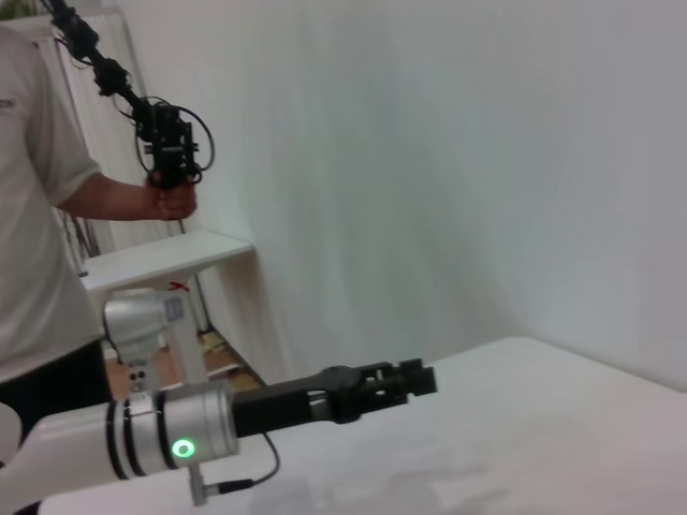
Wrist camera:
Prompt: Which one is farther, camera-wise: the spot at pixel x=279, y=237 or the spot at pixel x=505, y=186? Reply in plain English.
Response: That would be the spot at pixel x=279, y=237.

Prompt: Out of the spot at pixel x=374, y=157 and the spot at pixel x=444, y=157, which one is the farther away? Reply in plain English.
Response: The spot at pixel x=374, y=157 is the farther one.

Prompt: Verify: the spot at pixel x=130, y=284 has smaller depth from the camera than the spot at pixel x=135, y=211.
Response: Nope.

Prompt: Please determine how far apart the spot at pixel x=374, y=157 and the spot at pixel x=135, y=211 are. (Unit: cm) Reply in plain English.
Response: Estimated: 40.8cm.

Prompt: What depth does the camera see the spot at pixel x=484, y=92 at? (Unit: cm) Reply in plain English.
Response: Somewhere near 81.4cm.

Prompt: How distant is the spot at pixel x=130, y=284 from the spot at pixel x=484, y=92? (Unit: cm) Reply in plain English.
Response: Estimated: 147.3cm.

